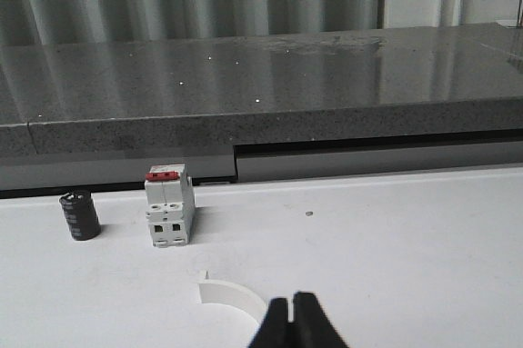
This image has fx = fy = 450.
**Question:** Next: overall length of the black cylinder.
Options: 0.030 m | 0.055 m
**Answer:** 0.055 m

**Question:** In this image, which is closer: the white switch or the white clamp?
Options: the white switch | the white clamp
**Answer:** the white clamp

